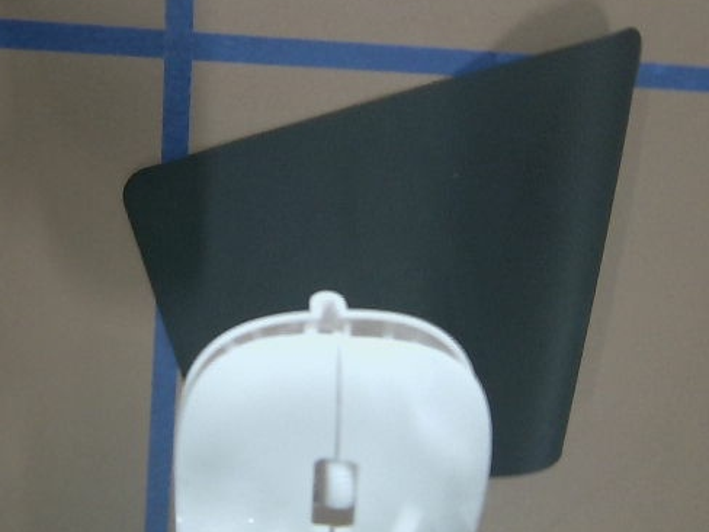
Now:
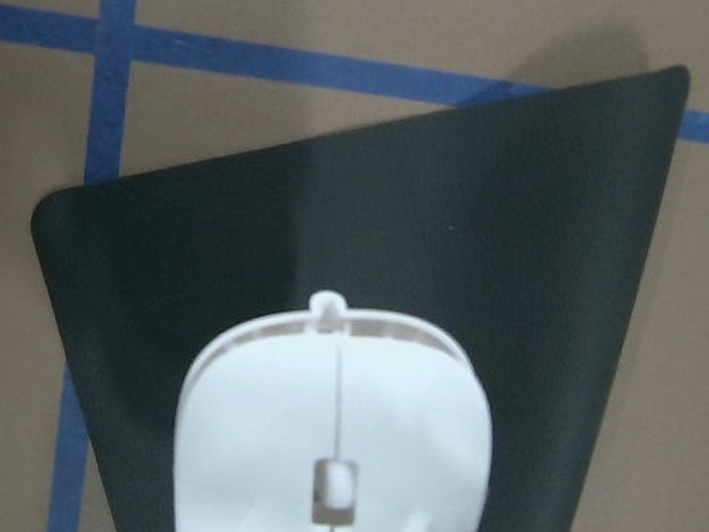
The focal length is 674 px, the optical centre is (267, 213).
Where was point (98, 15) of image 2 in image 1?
[164, 27]
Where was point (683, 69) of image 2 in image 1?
[635, 31]
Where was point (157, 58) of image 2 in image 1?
[212, 57]
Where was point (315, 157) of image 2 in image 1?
[343, 126]
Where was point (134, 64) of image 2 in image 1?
[195, 63]
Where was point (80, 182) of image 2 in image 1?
[158, 161]
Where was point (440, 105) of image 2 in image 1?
[440, 76]
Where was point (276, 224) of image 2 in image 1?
[315, 182]
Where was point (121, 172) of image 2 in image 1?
[190, 150]
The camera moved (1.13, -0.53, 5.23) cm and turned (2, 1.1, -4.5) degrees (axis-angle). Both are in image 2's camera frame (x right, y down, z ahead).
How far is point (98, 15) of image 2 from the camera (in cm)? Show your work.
In image 1: (164, 27)
Lens distortion: small
Without the rotation = (164, 27) rotated by (-2, -1.1, 4.5) degrees = (166, 44)
Parallax in x = 166 - 98 = 68 px
Pixels from centre = 166 - 267 = -101 px
Depth = (focal length * move right - pixels from centre * move ahead) / parallax = (674 * 1.13 - (-101) * 5.23) / 68 = (761.62 - (-528.23)) / 68 = 1289.85 / 68 = 19.0 cm
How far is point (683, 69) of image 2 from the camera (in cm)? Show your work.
In image 1: (635, 31)
Lens distortion: small
Without the rotation = (635, 31) rotated by (-2, -1.1, 4.5) degrees = (627, 86)
Parallax in x = 627 - 683 = -56 px
Pixels from centre = 627 - 267 = 360 px
Depth = (focal length * move right - pixels from centre * move ahead) / parallax = (674 * 1.13 - 360 * 5.23) / (-56) = (761.62 - 1882.8) / (-56) = -1121.18 / (-56) = 20.0 cm
